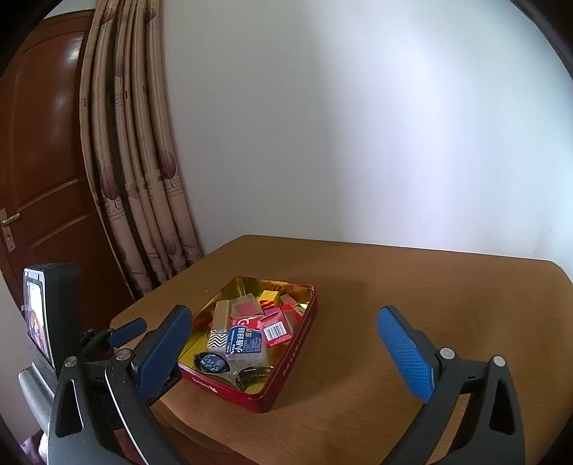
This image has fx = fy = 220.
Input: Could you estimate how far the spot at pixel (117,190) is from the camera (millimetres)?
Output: 667 mm
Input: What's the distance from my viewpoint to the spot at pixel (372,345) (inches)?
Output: 11.7 in
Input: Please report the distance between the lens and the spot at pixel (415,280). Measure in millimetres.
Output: 426 mm
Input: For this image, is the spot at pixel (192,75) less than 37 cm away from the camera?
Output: no
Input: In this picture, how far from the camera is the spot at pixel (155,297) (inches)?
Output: 19.3 in
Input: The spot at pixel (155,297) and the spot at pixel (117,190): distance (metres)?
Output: 0.506 m
